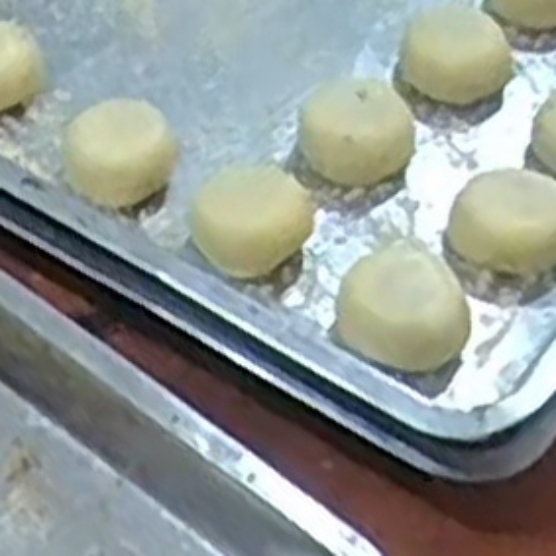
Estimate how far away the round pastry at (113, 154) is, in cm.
64.5
